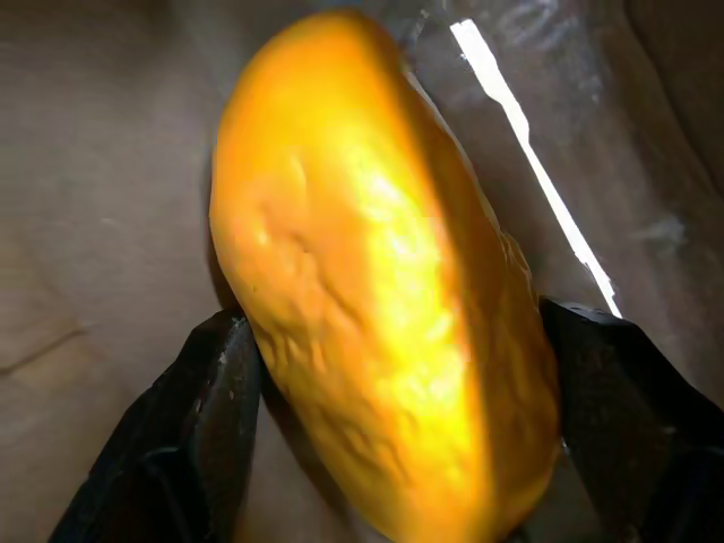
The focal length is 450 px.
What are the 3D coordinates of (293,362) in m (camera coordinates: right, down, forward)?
(-0.011, 0.015, 0.075)

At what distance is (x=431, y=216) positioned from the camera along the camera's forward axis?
0.212 feet

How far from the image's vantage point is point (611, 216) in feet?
0.40

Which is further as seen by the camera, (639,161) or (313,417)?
(639,161)

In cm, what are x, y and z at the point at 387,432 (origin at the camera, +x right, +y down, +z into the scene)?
(0.4, 2.5, 6.9)

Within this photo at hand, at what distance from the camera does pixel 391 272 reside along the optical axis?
0.06 meters

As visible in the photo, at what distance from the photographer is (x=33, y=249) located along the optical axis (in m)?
0.08

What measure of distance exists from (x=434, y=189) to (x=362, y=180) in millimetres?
11

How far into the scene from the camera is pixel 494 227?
0.246 feet

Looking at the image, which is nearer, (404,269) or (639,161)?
(404,269)

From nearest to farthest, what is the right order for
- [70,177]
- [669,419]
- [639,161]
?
[669,419]
[70,177]
[639,161]

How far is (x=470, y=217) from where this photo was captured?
6.9 cm

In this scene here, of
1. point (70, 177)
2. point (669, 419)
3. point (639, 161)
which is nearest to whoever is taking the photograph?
point (669, 419)

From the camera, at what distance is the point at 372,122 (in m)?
0.07

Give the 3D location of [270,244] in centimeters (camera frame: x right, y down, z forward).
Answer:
(-1.4, -0.4, 7.1)

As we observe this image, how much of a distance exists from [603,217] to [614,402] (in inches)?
2.76

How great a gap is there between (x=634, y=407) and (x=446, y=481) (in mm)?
30

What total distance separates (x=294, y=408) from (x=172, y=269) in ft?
0.13

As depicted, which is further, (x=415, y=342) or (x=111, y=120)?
(x=111, y=120)

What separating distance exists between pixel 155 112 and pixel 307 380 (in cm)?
6.7

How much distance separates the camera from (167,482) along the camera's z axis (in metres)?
0.06

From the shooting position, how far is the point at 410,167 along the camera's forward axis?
6.5cm

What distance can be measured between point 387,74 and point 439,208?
0.077 ft
